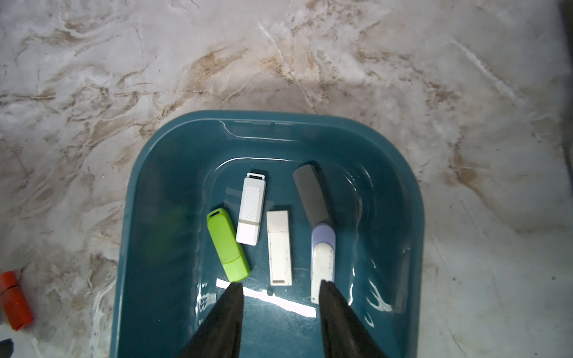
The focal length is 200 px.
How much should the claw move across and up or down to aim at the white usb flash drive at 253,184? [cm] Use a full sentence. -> To line the gripper up with the white usb flash drive at 253,184, it should move 2.5 centimetres to the left and 0.9 centimetres up.
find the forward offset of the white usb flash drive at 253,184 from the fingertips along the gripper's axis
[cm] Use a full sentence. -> Ignoring sideways offset, the white usb flash drive at 253,184 is ahead of the fingertips along the tool axis by 8.4 centimetres.
